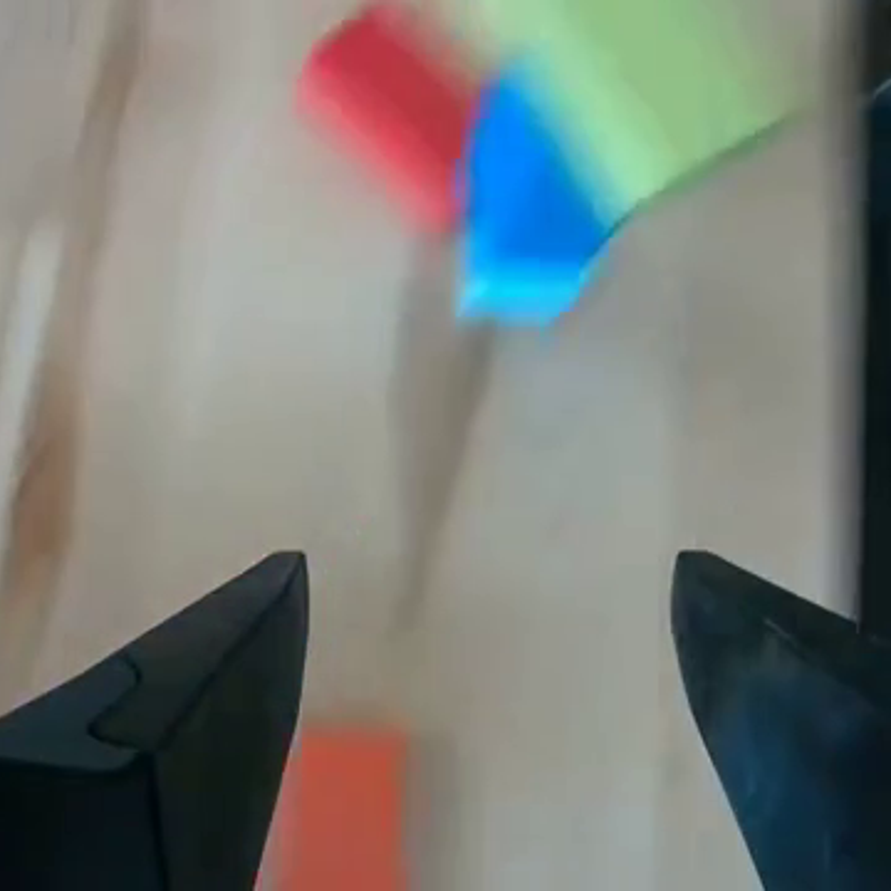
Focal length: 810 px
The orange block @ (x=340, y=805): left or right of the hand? Left.
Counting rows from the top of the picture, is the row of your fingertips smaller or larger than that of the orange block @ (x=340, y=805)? Smaller.
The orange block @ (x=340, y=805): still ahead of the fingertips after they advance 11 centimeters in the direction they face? Nope.
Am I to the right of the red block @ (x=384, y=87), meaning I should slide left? Yep.
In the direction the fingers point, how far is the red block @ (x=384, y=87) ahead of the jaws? 144 millimeters.
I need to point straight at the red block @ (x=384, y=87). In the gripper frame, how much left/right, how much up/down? Left 22 millimeters; up 74 millimeters.
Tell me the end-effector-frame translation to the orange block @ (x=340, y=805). Left 31 millimeters; down 89 millimeters; forward 54 millimeters.
